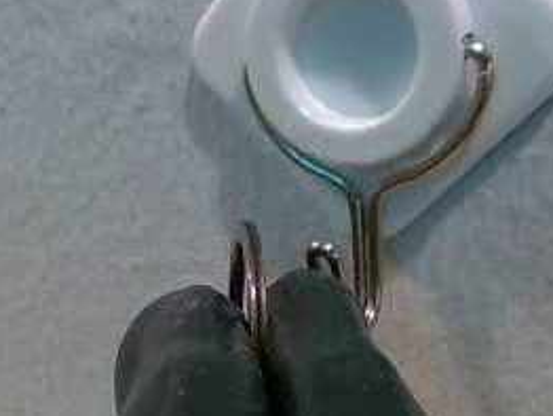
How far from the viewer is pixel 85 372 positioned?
167mm

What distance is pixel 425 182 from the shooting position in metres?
0.121

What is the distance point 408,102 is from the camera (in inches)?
4.51

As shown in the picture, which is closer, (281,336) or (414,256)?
(281,336)

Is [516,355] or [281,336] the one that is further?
[516,355]

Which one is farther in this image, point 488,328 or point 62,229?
point 62,229

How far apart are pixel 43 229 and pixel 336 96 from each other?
70 millimetres

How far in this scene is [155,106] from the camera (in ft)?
0.468

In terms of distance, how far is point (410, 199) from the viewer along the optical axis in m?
0.123

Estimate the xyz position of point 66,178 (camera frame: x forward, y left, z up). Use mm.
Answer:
(157, 39, 6)

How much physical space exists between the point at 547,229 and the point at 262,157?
43 mm

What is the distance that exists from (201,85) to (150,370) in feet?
0.223

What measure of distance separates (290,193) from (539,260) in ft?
0.124

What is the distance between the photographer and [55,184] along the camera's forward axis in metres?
0.158

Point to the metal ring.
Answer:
(245, 271)

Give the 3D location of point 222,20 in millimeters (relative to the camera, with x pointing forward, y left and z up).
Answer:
(127, 8, 27)

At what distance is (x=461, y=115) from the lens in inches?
4.49

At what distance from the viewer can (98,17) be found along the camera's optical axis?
14.4cm
